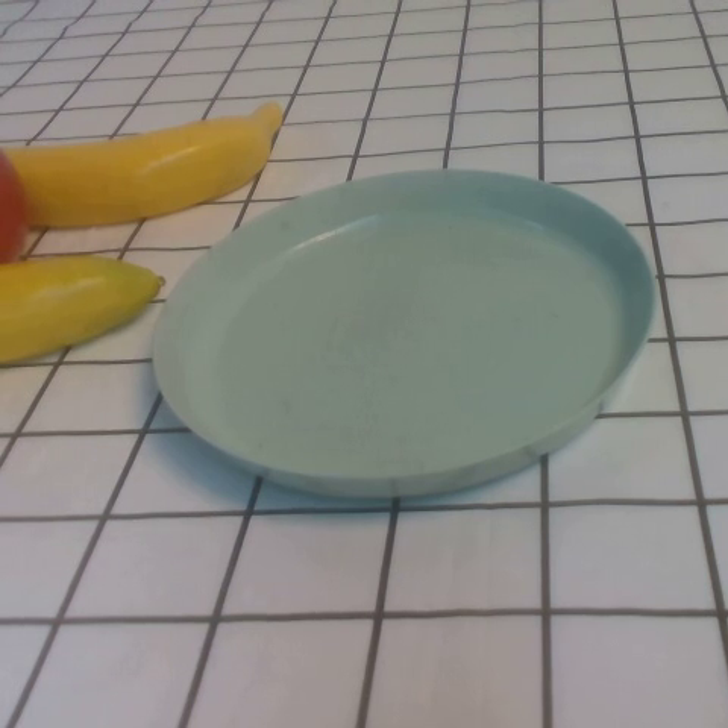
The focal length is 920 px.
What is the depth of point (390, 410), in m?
0.34
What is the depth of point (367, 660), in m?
0.26
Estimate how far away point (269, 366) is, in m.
0.36
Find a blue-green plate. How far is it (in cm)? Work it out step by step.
Location: (402, 326)
Edges: (154, 349), (652, 318)
Size in pixels = sqrt((652 - 154)^2 + (349 - 318)^2) = 499 px
True size ≈ 18.7 cm
Depth = focal length * true size / size in pixels = 920 * 18.7 / 499 = 34.5 cm
